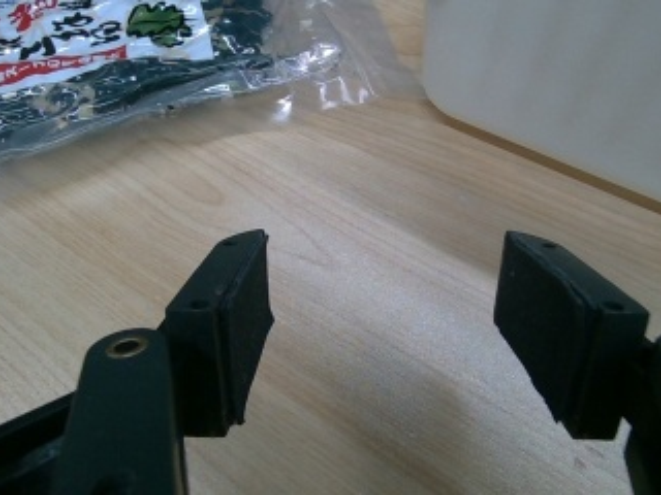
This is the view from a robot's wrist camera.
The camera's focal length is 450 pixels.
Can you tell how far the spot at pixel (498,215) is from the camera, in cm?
15.5 centimeters
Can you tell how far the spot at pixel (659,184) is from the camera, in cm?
14.3 centimeters
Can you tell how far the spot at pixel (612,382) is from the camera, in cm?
7.1 centimeters
